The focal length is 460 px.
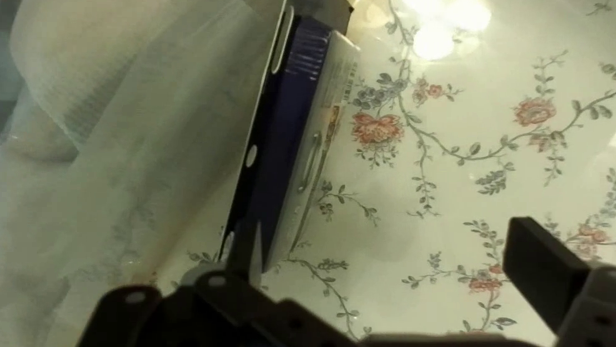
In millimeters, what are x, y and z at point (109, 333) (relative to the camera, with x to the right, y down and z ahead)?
(-41, 33, 94)

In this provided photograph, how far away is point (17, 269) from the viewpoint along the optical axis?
0.34m

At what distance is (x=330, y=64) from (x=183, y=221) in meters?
0.18

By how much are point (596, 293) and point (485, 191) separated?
0.25 m

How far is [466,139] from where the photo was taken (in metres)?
0.34

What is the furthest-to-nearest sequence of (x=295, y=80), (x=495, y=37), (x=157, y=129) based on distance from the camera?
(x=495, y=37) → (x=295, y=80) → (x=157, y=129)

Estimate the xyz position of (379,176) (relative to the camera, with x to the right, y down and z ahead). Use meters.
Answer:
(0.055, 0.002, 0.357)

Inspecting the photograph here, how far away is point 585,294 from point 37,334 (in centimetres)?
37.8

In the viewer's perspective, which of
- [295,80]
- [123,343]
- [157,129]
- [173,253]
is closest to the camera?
[123,343]

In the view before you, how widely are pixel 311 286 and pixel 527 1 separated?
0.870ft

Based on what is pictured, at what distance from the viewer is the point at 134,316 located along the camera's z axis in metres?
0.10

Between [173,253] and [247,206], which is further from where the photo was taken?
[173,253]

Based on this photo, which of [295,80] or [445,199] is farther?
[445,199]

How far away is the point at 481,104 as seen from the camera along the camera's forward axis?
338 millimetres

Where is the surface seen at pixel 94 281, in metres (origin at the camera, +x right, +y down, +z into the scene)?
(-0.158, 0.080, 0.334)

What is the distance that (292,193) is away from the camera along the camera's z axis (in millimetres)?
256

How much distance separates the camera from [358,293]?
0.38m

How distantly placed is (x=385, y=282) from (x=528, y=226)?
234 mm

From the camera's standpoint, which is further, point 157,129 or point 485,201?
point 485,201

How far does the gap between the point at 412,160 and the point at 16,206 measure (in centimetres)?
29.3

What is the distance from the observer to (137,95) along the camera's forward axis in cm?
16.9

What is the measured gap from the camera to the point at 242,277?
122 millimetres

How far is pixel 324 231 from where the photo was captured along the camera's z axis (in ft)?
1.21
